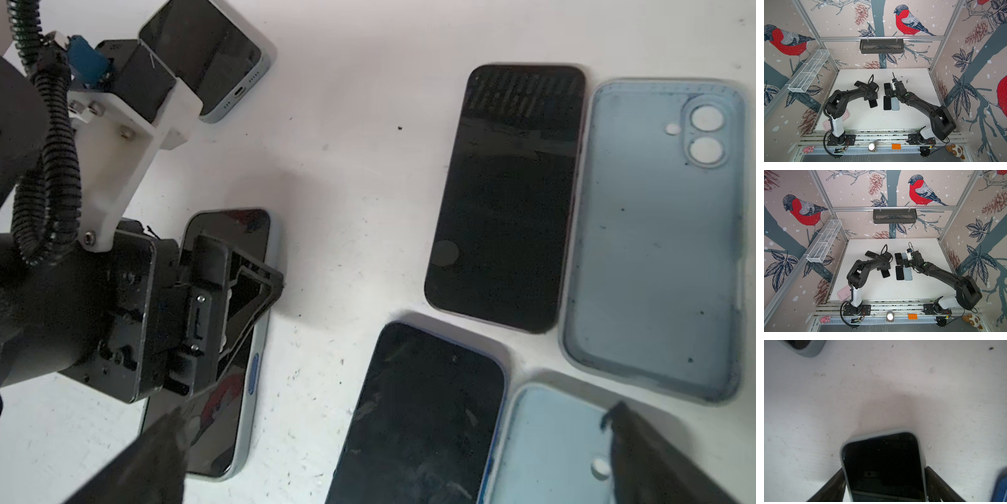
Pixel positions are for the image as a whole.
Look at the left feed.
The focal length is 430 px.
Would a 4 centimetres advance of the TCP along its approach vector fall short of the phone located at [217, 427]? Yes
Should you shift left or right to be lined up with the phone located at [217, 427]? Relative to my fingers, the phone located at [217, 427] is on my left.
